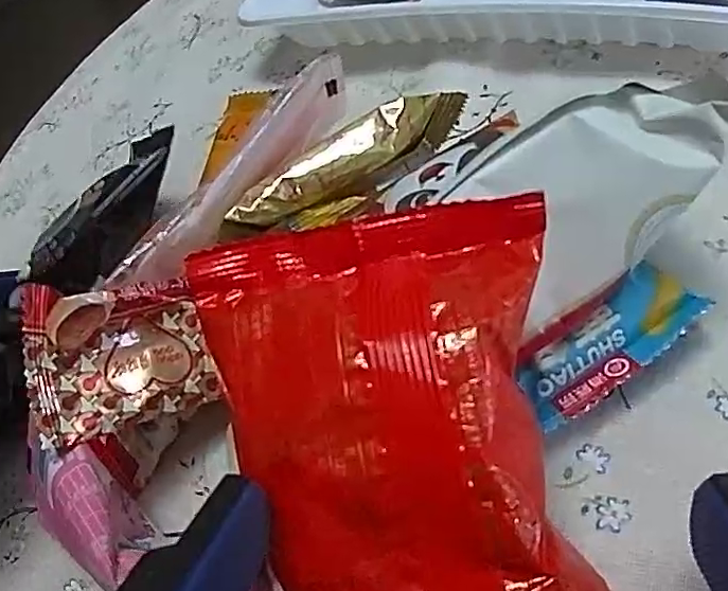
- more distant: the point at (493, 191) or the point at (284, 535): the point at (493, 191)
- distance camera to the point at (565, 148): 14.3 centimetres
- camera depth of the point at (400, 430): 11.4 centimetres
